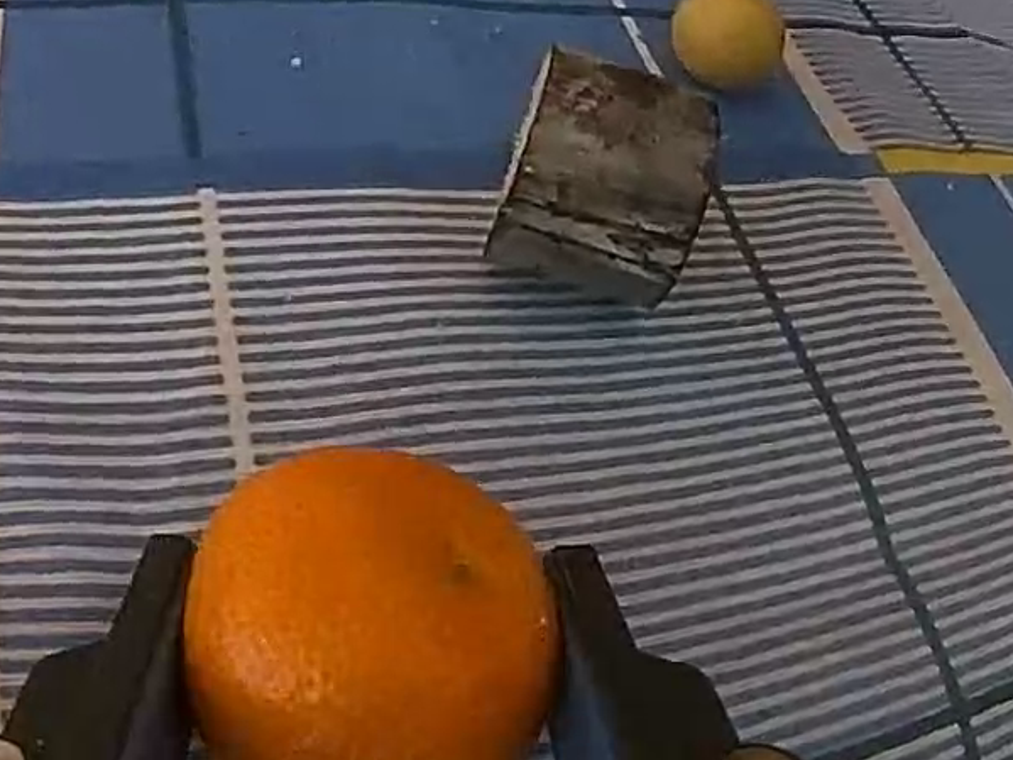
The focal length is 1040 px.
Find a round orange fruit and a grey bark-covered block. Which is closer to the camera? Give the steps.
Round orange fruit: pixel (371, 638), depth ≈ 9.1 cm
Grey bark-covered block: pixel (604, 190), depth ≈ 14.0 cm
Depths: 9.1 < 14.0
Closer to the camera: round orange fruit
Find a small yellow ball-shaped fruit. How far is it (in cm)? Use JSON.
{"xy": [726, 34], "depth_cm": 19.2}
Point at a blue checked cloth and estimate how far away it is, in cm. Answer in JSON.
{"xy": [71, 0], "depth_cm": 18.6}
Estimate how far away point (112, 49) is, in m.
0.179
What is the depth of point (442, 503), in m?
0.104
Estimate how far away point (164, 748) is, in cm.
8.8
